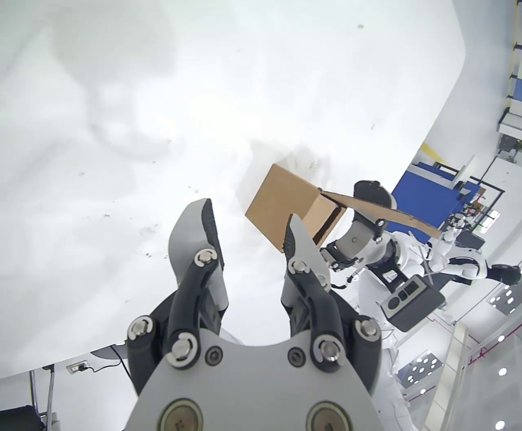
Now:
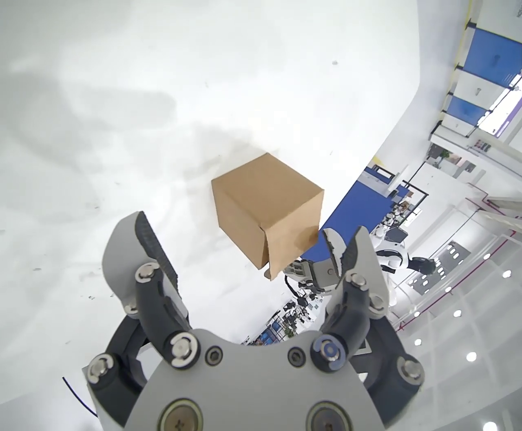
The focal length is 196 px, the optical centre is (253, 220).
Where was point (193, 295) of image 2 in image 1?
[238, 277]
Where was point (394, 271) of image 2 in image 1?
[470, 282]
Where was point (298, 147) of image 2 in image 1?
[334, 117]
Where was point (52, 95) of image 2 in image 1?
[123, 59]
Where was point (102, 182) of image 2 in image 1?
[158, 138]
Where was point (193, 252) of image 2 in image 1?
[235, 225]
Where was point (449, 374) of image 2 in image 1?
out of view
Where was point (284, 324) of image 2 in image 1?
hidden
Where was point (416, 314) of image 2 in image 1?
[500, 338]
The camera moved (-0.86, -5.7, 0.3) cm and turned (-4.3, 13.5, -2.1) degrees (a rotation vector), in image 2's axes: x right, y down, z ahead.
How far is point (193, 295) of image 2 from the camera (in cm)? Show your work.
Same point in image 1: (238, 277)
Lens distortion: small
Corrected for the turn = (238, 277) rotated by (4.3, -13.5, 2.1) degrees = (189, 262)
Disparity in y = 262 - 295 = -33 px
Pixels from centre = 262 - 220 = 42 px
Depth = (focal length * move down - pixels from centre * move ahead) / disparity = (196 * (-5.7) - 42 * 0.3) / (-33) = (-1117.2 - 12.6) / (-33) = -1129.8 / (-33) = 34.2 cm
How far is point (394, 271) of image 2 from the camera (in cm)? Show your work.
Same point in image 1: (470, 282)
Lens distortion: too large to triangulate
Depth by eye ~ 206.4 cm
